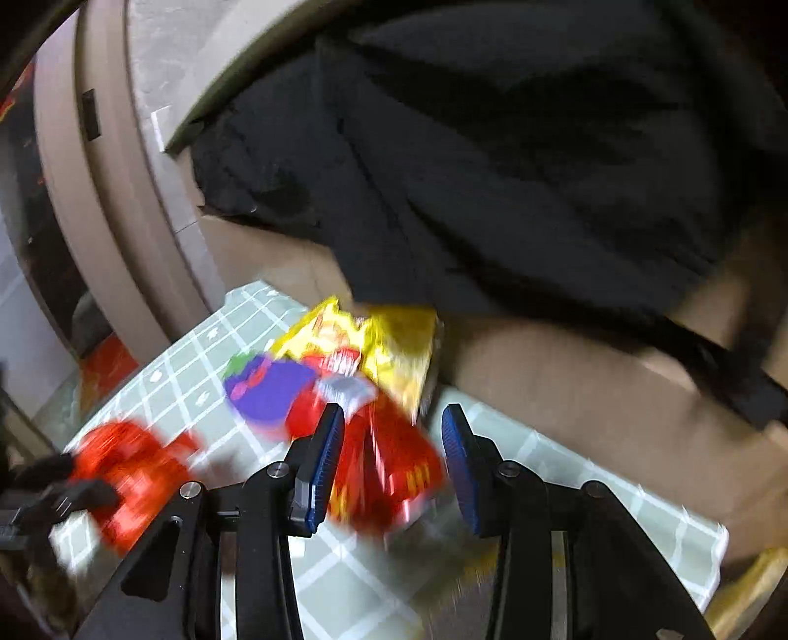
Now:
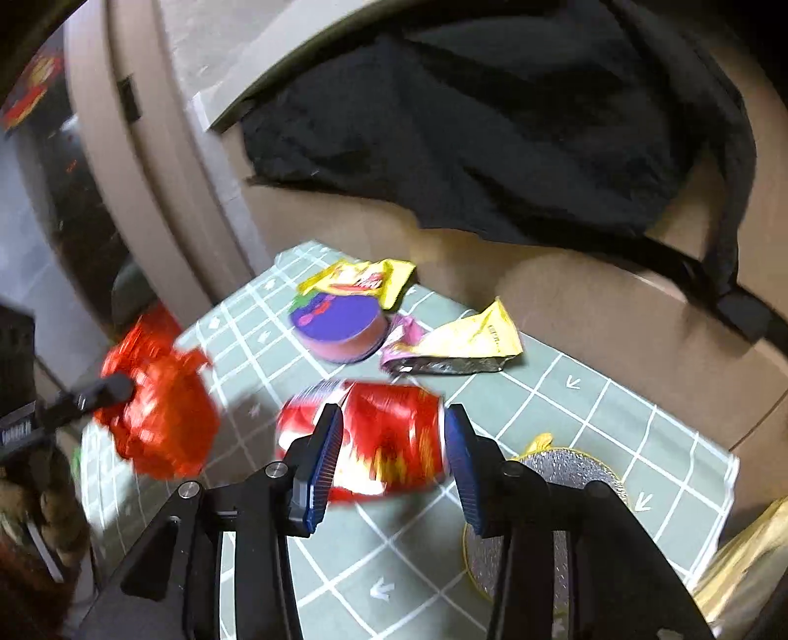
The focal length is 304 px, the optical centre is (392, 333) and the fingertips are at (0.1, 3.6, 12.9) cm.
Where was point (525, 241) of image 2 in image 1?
[493, 310]
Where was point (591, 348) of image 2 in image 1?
[570, 428]
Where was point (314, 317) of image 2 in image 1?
[248, 388]
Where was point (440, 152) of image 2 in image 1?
[384, 192]
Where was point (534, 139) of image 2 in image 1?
[515, 179]
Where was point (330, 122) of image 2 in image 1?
[264, 150]
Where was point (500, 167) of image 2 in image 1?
[464, 215]
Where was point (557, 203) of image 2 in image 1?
[541, 270]
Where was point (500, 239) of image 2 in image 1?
[459, 307]
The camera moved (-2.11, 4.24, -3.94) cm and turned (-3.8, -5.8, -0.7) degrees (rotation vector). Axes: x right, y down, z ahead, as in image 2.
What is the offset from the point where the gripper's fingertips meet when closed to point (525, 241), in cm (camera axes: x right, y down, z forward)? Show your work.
Match in image 1: (493, 310)
Lens distortion: too large to triangulate
Depth ≈ 19.2 cm
Right of the camera ≈ 9.3 cm
Down from the camera ≈ -6.4 cm
From the fingertips = (right, down, depth) − fingertips = (9.3, -6.4, 19.2) − (0.1, 3.6, 12.9) = (9.2, -10.0, 6.3) cm
Between the fingers? no
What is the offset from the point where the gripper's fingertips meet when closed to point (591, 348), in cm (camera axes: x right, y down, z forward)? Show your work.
Match in image 1: (570, 428)
Lens distortion: too large to triangulate
Depth ≈ 19.9 cm
Right of the camera ≈ 15.5 cm
Down from the camera ≈ 1.2 cm
From the fingertips = (right, down, depth) − fingertips = (15.5, 1.2, 19.9) − (0.1, 3.6, 12.9) = (15.4, -2.4, 7.0) cm
Between the fingers? no
